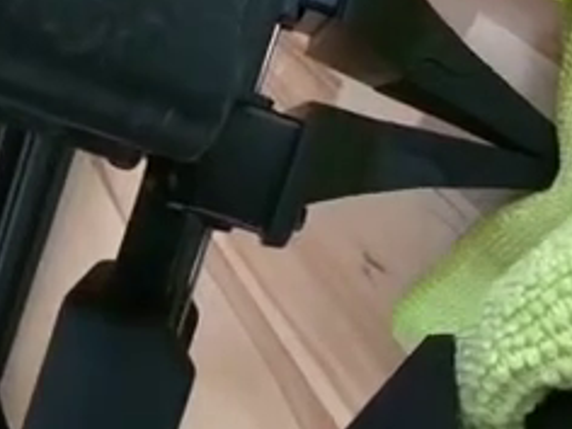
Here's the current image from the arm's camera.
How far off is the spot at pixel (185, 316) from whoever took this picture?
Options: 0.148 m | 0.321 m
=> 0.148 m
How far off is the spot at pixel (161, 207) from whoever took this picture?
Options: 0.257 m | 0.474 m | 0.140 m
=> 0.140 m
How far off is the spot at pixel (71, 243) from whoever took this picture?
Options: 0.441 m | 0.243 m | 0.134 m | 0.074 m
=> 0.441 m
